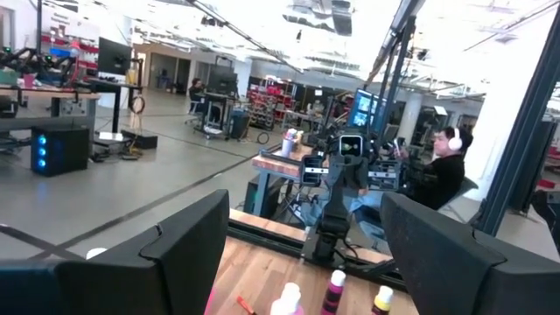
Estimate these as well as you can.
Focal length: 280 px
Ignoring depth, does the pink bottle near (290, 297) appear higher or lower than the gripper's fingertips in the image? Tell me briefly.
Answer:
In the image, the pink bottle near (290, 297) appears lower than the gripper's fingertips.
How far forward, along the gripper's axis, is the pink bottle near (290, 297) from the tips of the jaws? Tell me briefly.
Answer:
Roughly 9.0 in ahead of the tips.
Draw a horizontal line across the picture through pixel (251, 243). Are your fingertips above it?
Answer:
Yes.
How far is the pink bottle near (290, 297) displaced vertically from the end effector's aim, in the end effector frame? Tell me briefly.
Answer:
Roughly 11.0 in down.
